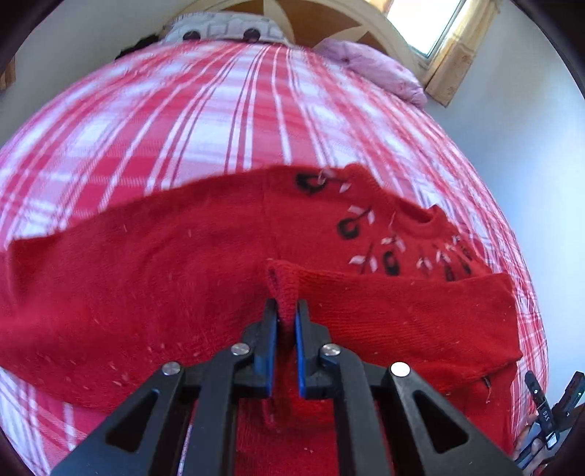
[request] Estimate the true distance between pixel (165, 332) and pixel (113, 256).
[reply] About 2.6 in
[request] In this picture, how far from the camera is the red-and-white plaid bedspread at (219, 110)?
[reply] About 9.5 in
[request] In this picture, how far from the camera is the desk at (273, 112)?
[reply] I don't see a desk.
[request] What depth would a depth sensor at the camera report for pixel (179, 249)?
[reply] About 5.4 in
